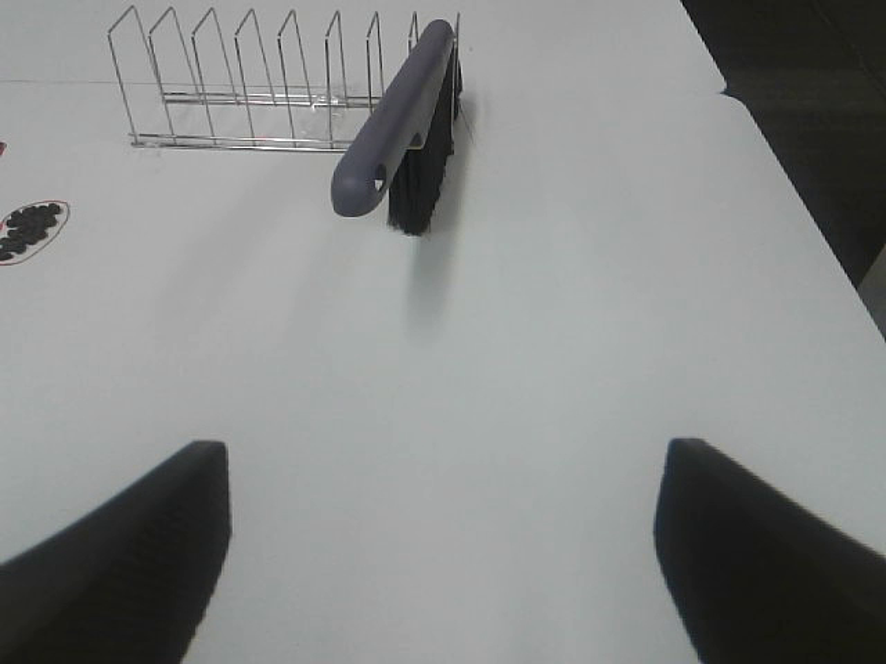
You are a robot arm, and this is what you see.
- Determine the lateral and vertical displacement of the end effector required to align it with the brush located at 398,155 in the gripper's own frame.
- 0.021 m left, then 0.007 m up
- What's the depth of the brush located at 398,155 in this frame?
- around 0.435 m
